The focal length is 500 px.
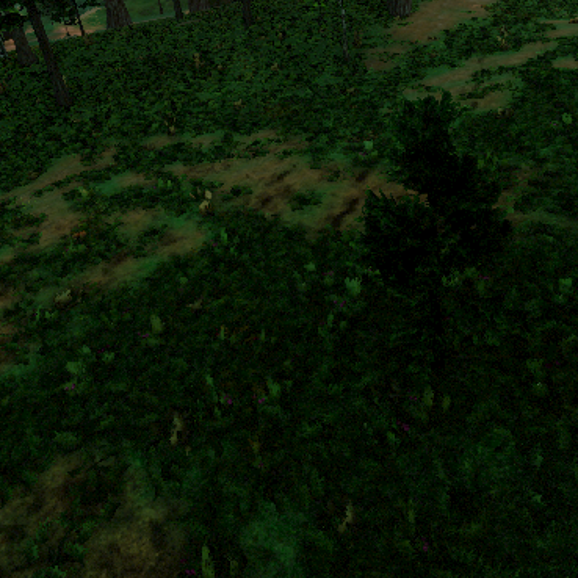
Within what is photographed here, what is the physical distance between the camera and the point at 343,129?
15408 mm

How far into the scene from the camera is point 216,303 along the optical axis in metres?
8.81

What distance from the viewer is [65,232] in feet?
39.5

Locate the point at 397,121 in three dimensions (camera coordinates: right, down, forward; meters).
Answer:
(1.11, -1.77, 5.12)

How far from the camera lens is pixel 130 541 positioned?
571 cm

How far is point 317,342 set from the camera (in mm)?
7740

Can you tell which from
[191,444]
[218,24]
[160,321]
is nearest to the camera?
[191,444]

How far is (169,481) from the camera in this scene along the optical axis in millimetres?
6230

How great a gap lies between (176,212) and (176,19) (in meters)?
24.4

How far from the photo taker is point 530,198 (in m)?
10.1

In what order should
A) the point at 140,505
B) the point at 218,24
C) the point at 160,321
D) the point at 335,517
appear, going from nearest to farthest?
the point at 335,517
the point at 140,505
the point at 160,321
the point at 218,24

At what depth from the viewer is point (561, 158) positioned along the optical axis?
11.2 m

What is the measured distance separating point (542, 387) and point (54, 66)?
21.1 meters

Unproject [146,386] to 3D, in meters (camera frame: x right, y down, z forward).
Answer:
(-2.10, 1.36, 7.46)

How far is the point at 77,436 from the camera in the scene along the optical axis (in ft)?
22.8

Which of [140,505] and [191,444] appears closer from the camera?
[140,505]

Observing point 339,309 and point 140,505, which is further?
point 339,309

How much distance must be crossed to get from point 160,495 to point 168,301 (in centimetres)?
383

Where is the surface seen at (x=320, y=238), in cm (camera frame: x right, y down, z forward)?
(59, -106, 1007)

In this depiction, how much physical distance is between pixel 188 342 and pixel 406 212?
4426 mm

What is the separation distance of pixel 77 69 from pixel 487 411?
25.1 m

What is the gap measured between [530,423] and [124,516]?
4.64m
